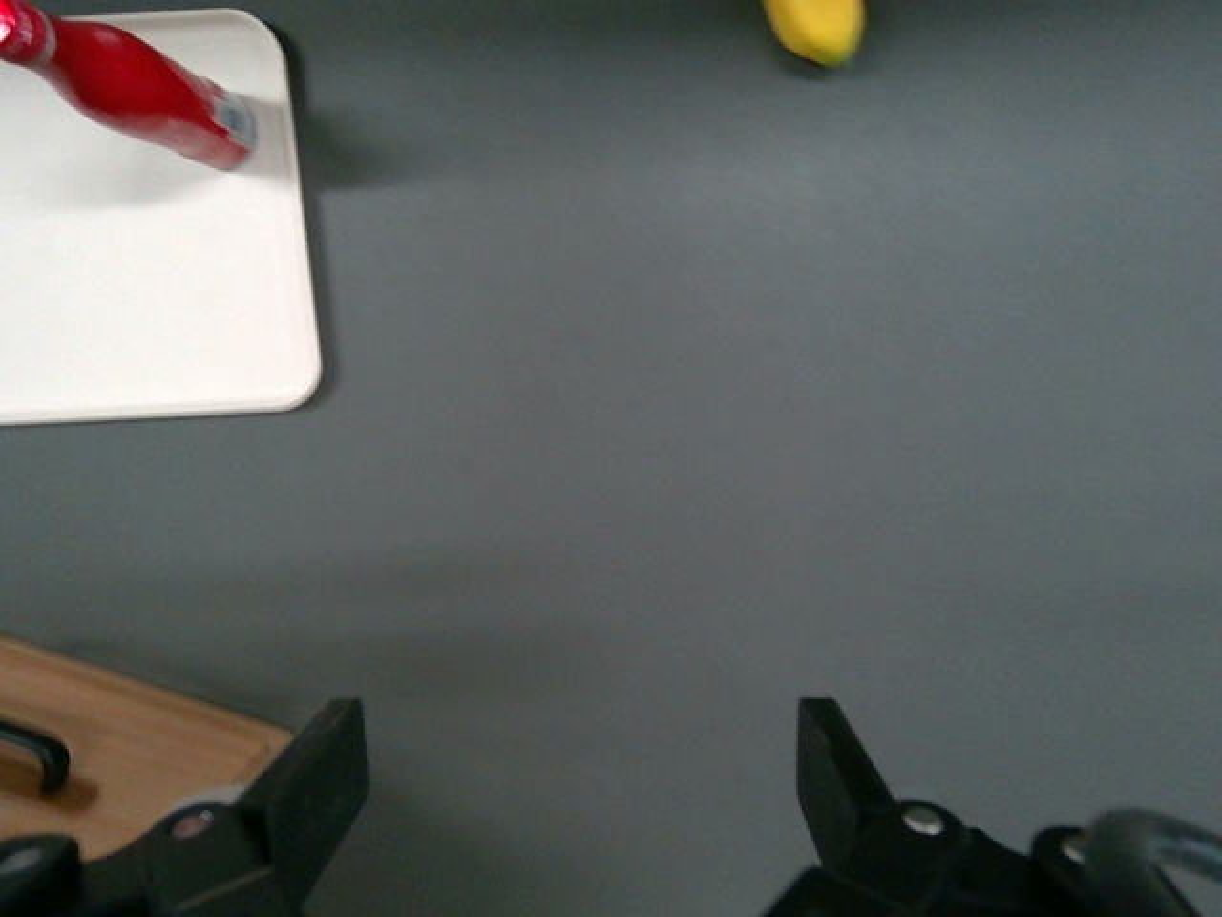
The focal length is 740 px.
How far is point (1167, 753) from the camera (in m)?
0.587
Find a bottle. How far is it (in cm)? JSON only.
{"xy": [121, 85], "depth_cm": 36.9}
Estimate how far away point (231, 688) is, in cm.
56.7
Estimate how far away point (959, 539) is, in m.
0.555
